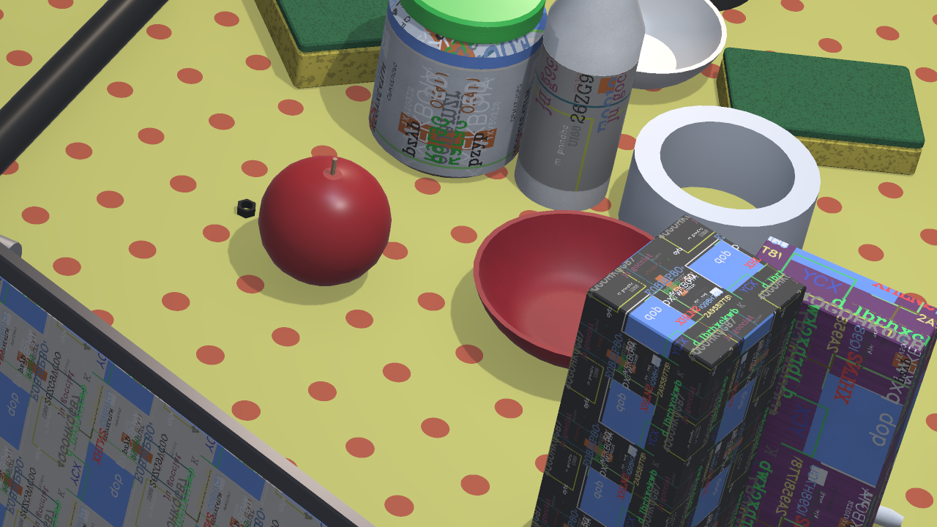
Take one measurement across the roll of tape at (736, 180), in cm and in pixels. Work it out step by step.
Real size ≈ 10.4 cm
Opposite edges: (631, 161), (817, 195)
Size in the image = √((817 − 631)² + (195 − 161)²) = 189 px
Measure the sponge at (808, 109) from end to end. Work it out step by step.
Real size ≈ 11.7 cm
Opposite edges: (719, 100), (920, 122)
Size in the image = √((920 − 719)² + (122 − 100)²) = 202 px
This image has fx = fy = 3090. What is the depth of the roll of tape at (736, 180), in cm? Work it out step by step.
Distance from the camera = focal length × real size / size in the image = 3090 × 10.4 / 189 = 170.0 cm
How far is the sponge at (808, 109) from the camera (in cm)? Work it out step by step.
Distance from the camera = focal length × real size / size in the image = 3090 × 11.7 / 202 = 179.0 cm
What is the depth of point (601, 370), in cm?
140.5
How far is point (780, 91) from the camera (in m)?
1.799
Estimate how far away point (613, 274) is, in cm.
139.7
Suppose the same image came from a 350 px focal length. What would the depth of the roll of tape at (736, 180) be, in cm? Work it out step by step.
Distance from the camera = focal length × real size / size in the image = 350 × 10.4 / 189 = 19.3 cm
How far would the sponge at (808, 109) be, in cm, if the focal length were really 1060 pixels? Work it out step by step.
Distance from the camera = focal length × real size / size in the image = 1060 × 11.7 / 202 = 61.4 cm
